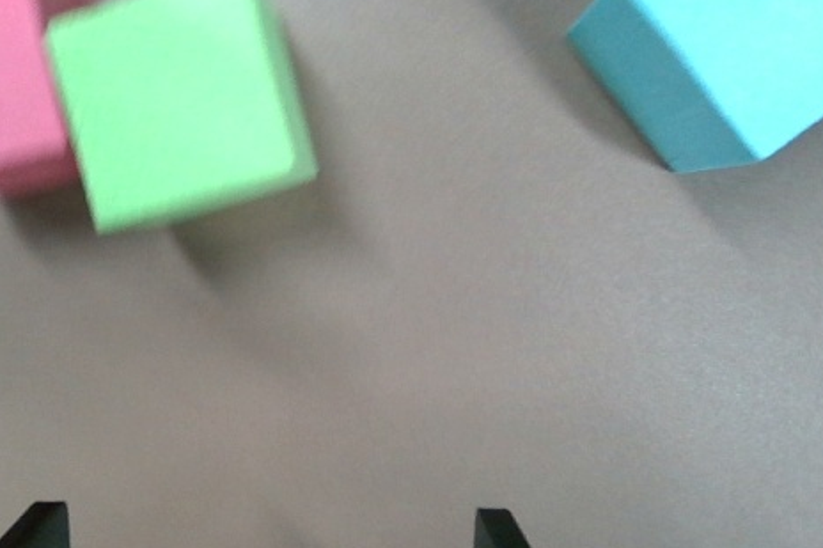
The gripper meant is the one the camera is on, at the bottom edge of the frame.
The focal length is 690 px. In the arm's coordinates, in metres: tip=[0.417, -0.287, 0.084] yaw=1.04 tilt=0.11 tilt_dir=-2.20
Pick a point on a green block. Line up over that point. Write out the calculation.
Green block: at (174, 75)
Where the gripper would land: (316, 429)
Offset right in the picture: about -0.031 m
Offset up in the picture: about 0.118 m
Picture right, in the arm's axes = (cos(yaw), sin(yaw)) = (cos(1.04), sin(1.04)) = (0.506, 0.862)
Picture up, in the arm's axes = (-sin(yaw), cos(yaw)) = (-0.862, 0.506)
Move = offset right * picture right + offset up * picture up = -0.031 * (0.506, 0.862) + 0.118 * (-0.862, 0.506) = (-0.117, 0.033) m
New position = tip + move = (0.417, -0.287) + (-0.117, 0.033) = (0.300, -0.254) m
Distance to move = sqrt((-0.117)^2 + 0.033^2) = 0.122 m
Already lined up (within 0.02 m)? 0.122 >= 0.02, so no
